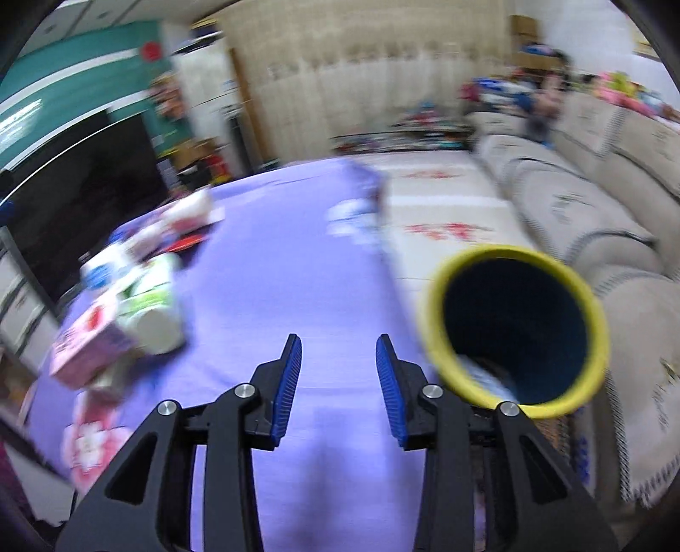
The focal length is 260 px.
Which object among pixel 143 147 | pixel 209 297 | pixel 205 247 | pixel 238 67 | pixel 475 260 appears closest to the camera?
pixel 209 297

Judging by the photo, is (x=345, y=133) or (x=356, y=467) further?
(x=345, y=133)

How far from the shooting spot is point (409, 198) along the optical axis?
4.697 ft

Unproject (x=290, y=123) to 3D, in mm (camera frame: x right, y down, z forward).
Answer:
(-511, -1688, 2479)

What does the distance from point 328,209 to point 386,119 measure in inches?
103.15

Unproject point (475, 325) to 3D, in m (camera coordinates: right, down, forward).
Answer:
(0.215, 0.075, 0.363)

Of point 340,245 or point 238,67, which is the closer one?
point 340,245

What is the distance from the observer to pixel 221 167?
85.39 inches

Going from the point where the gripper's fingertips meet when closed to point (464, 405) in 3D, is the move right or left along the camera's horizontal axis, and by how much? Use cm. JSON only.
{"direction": "right", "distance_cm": 4.0}

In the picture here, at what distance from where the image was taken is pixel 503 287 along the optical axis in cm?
31.2

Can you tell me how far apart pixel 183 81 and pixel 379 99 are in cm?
201.9

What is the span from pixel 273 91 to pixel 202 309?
2890 millimetres

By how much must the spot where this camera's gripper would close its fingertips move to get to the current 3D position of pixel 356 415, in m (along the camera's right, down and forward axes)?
(0.011, 0.054, 0.025)

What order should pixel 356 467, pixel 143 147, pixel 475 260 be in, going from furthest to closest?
pixel 143 147, pixel 475 260, pixel 356 467

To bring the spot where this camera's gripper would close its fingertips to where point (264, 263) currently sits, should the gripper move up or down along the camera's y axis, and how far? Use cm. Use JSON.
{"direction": "up", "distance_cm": 5.3}

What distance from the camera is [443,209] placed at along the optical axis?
1.286 metres

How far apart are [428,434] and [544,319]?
1.113 ft

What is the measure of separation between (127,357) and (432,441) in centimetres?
28.5

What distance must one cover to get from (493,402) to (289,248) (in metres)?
0.267

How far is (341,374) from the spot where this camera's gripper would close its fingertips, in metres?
0.059

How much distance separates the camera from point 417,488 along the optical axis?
111 millimetres

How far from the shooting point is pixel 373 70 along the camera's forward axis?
2007 millimetres

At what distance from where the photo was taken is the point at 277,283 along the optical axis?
263 mm

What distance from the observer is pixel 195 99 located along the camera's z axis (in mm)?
1830

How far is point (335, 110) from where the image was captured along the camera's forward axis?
2.372m

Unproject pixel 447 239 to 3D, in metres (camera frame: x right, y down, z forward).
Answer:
(0.497, -0.173, 1.097)

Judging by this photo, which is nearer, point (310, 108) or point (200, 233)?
point (200, 233)
